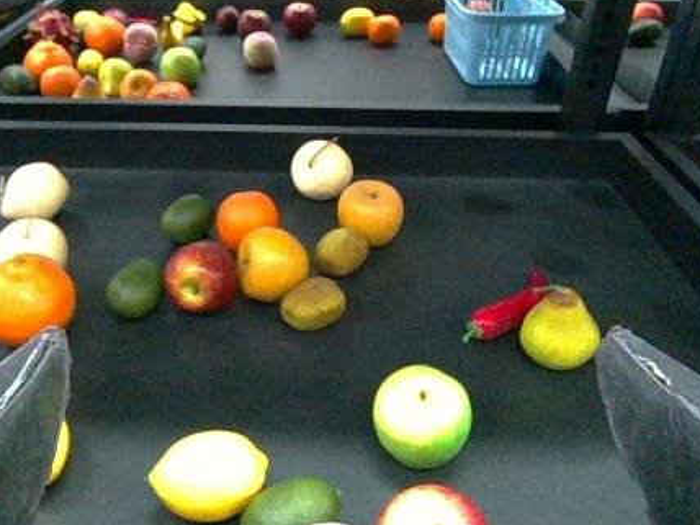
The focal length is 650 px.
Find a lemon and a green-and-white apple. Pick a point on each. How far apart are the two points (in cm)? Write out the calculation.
Lemon: at (210, 475), depth: about 50.2 cm
Green-and-white apple: at (422, 416), depth: about 53.8 cm
Difference across the image: about 17.6 cm
Depth difference = 53.8 - 50.2 = 3.6 cm
Total distance = sqrt(difference across the image^2 + depth difference^2) = sqrt(17.6^2 + 3.6^2) = 18.0 cm
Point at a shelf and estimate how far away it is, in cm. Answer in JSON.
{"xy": [471, 247], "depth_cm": 84.6}
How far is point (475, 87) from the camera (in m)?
1.359
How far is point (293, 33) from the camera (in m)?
1.674
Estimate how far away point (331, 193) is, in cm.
93.7
